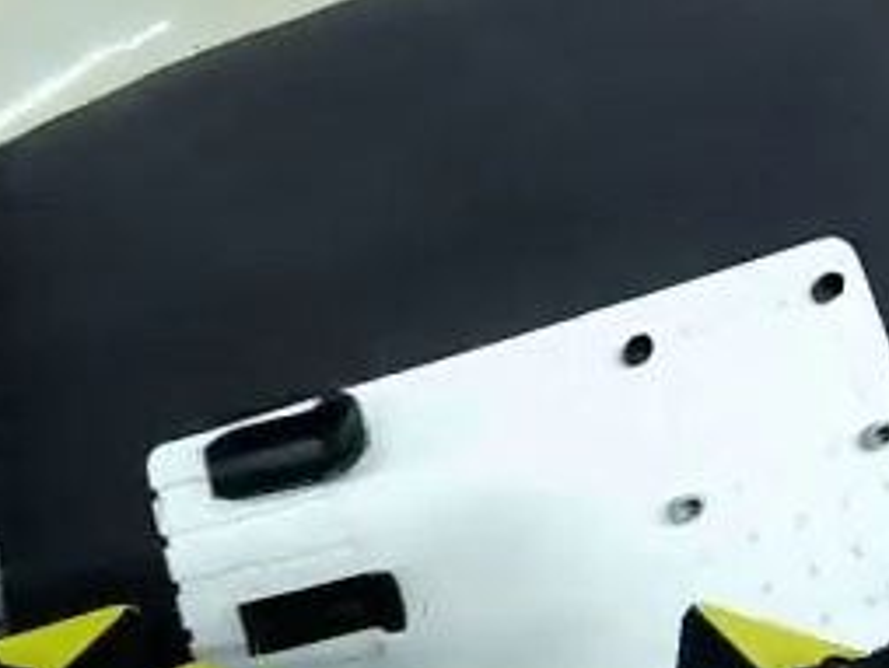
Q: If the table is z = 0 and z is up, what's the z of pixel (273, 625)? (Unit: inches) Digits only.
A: 1.1
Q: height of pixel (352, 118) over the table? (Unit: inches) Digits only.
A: 0.0
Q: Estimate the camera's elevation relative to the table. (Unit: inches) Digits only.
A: 10.8
